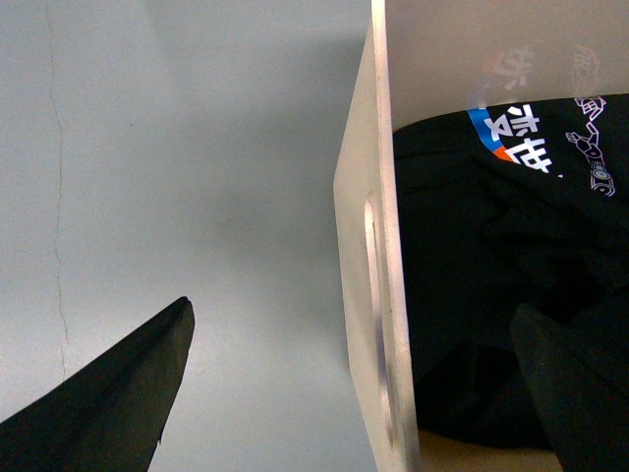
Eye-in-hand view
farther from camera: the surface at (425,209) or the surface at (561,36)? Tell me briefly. Probably the surface at (425,209).
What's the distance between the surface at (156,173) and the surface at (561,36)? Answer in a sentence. That's roughly 28.7 centimetres.
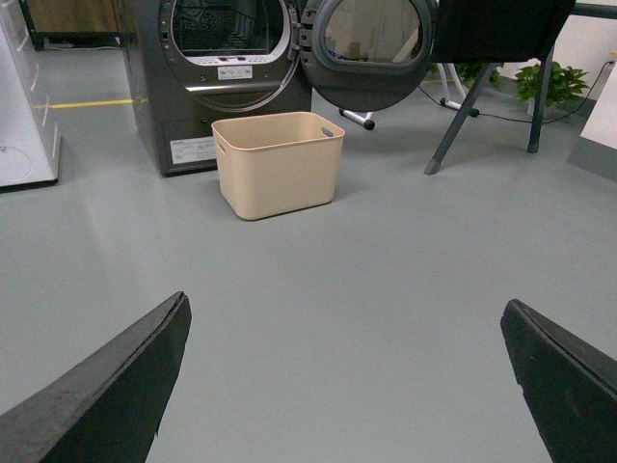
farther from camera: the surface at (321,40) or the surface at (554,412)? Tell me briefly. Probably the surface at (321,40).
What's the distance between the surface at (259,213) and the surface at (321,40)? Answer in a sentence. That's roughly 58.5 centimetres.
